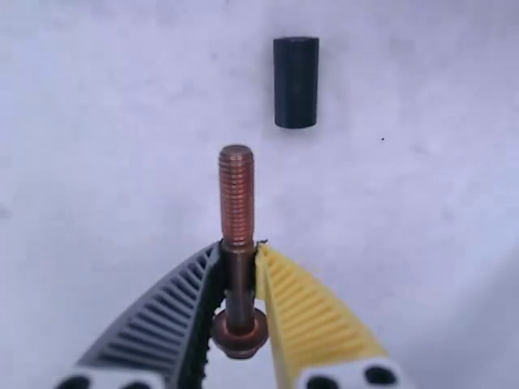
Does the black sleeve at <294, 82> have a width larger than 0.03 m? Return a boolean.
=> False
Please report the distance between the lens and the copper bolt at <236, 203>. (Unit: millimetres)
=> Roughly 105 mm
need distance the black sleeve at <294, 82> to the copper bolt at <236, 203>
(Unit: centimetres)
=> Roughly 6.5 cm
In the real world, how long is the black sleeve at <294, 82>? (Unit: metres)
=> Roughly 0.035 m
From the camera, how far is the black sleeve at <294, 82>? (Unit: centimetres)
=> Roughly 14.5 cm
